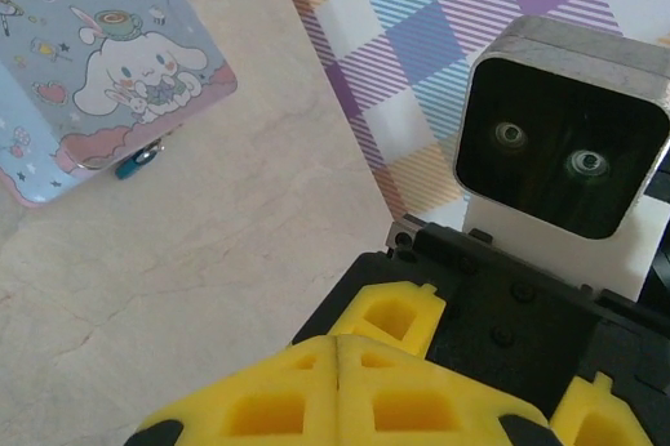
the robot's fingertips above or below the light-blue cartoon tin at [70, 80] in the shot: below
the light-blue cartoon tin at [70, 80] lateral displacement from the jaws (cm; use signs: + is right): -15.6
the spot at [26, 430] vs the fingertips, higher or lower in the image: lower
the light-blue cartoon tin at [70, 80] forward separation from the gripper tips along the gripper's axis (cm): 22.3
